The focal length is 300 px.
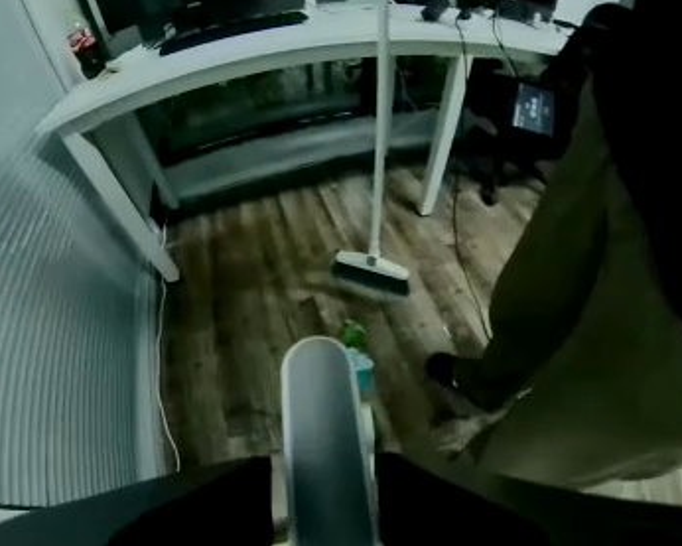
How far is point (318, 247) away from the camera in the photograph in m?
1.23

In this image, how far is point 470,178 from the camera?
1530 mm

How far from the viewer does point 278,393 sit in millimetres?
869

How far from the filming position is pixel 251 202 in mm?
1396

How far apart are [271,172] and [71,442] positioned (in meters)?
1.41

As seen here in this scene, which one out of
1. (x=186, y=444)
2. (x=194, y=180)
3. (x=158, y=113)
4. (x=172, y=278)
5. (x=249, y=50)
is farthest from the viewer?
(x=158, y=113)

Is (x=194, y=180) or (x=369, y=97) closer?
(x=194, y=180)

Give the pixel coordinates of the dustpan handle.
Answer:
(332, 531)

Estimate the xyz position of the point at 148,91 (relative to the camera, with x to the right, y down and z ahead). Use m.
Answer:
(-0.458, -0.463, 0.608)

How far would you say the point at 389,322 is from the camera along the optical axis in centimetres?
103.0

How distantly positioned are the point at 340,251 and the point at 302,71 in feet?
6.08

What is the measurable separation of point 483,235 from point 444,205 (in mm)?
236

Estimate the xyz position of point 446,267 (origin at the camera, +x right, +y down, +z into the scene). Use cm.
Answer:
(42.7, -3.0, 118.1)

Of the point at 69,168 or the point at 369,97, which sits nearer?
the point at 69,168

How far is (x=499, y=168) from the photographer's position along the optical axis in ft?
4.63

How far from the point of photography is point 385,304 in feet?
3.52

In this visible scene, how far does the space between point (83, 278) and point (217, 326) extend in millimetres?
470

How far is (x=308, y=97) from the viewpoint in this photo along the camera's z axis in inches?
76.01
